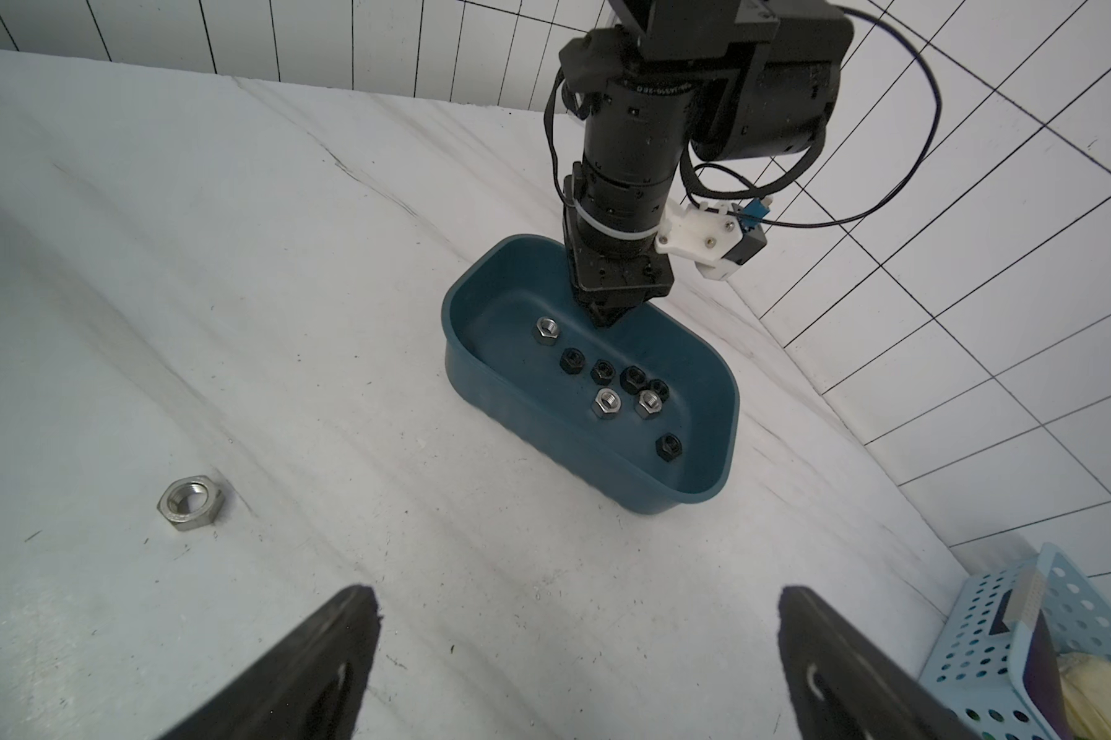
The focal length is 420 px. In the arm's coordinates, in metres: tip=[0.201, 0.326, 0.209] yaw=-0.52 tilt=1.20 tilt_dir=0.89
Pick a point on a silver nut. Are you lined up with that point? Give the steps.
Silver nut: pixel (192, 501)
Where the gripper would land if lowered vertically: (447, 692)
Error right in the picture ~ -0.158 m
Error up in the picture ~ 0.074 m
Picture right, in the arm's axes = (cos(yaw), sin(yaw)) = (cos(-0.52), sin(-0.52)) = (0.868, -0.497)
Picture up, in the arm's axes = (-sin(yaw), cos(yaw)) = (0.497, 0.868)
Move = error right * picture right + error up * picture up = -0.158 * (0.868, -0.497) + 0.074 * (0.497, 0.868) = (-0.100, 0.143) m
Goal = tip + move = (0.201, 0.326) + (-0.100, 0.143) = (0.101, 0.469) m
Length of the move = sqrt((-0.100)**2 + 0.143**2) = 0.174 m
Lined up (within 0.02 m)? 0.174 >= 0.02, so no
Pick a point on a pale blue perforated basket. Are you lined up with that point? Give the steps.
Pale blue perforated basket: pixel (972, 676)
Where the gripper would land if lowered vertically: (447, 692)
Error right in the picture ~ 0.383 m
Error up in the picture ~ 0.021 m
Picture right, in the arm's axes = (cos(yaw), sin(yaw)) = (cos(-0.52), sin(-0.52)) = (0.868, -0.497)
Picture up, in the arm's axes = (-sin(yaw), cos(yaw)) = (0.497, 0.868)
Move = error right * picture right + error up * picture up = 0.383 * (0.868, -0.497) + 0.021 * (0.497, 0.868) = (0.343, -0.172) m
Goal = tip + move = (0.201, 0.326) + (0.343, -0.172) = (0.544, 0.154) m
Length of the move = sqrt(0.343**2 + (-0.172)**2) = 0.384 m
Lined up (within 0.02 m)? 0.384 >= 0.02, so no
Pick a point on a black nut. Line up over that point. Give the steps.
Black nut: pixel (571, 357)
Where the gripper would land if lowered vertically: (447, 692)
Error right in the picture ~ 0.063 m
Error up in the picture ~ 0.246 m
Picture right, in the arm's axes = (cos(yaw), sin(yaw)) = (cos(-0.52), sin(-0.52)) = (0.868, -0.497)
Picture up, in the arm's axes = (-sin(yaw), cos(yaw)) = (0.497, 0.868)
Move = error right * picture right + error up * picture up = 0.063 * (0.868, -0.497) + 0.246 * (0.497, 0.868) = (0.177, 0.182) m
Goal = tip + move = (0.201, 0.326) + (0.177, 0.182) = (0.378, 0.508) m
Length of the move = sqrt(0.177**2 + 0.182**2) = 0.254 m
Lined up before the move (within 0.02 m)? 0.254 >= 0.02, so no
